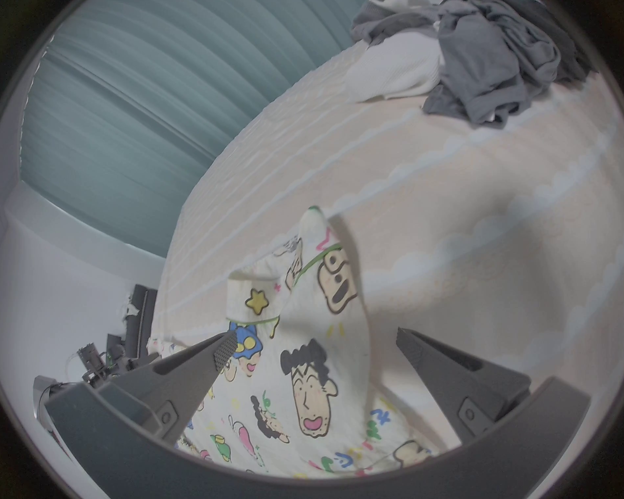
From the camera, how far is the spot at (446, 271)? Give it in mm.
Its depth is about 85 millimetres.
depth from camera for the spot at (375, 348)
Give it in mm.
93 millimetres or so.
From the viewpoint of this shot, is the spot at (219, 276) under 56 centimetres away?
yes
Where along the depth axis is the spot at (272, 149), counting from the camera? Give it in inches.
Looks like 13.2 inches.
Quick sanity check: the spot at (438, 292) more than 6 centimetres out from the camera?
yes
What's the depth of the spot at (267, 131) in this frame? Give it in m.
Its depth is about 0.438 metres.
